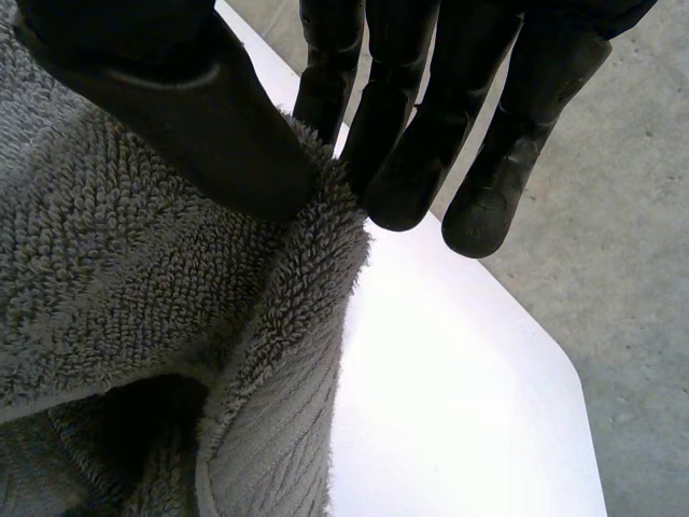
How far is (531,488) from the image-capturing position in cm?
32.1

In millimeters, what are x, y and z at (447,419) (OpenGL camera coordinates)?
(76, -117, -301)

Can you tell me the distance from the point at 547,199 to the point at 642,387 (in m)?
0.296

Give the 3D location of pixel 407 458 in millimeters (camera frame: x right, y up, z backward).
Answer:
(40, -121, -251)

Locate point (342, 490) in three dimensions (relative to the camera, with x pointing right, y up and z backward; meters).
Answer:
(0.001, -0.117, -0.209)

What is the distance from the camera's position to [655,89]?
18.41 inches

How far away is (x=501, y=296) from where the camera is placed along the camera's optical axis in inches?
22.20

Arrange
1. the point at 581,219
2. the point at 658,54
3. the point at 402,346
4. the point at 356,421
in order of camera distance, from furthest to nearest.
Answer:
the point at 581,219 > the point at 658,54 > the point at 402,346 > the point at 356,421

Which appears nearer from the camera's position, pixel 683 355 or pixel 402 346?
pixel 402 346

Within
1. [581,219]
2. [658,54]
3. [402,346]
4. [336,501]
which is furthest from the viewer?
[581,219]

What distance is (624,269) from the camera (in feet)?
1.771

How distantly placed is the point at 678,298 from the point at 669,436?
0.210 m

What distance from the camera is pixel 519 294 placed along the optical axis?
23.61 inches

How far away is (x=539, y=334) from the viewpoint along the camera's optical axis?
0.571m

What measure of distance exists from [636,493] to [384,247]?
584 mm

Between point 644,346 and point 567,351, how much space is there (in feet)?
0.303

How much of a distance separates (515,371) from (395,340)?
0.188 meters

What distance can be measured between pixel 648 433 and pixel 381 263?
0.512 m

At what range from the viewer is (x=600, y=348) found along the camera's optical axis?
58.4cm

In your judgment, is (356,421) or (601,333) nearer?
(356,421)

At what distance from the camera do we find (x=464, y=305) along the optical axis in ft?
1.490

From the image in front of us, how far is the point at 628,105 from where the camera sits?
48.1 cm

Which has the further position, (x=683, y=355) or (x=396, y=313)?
(x=683, y=355)
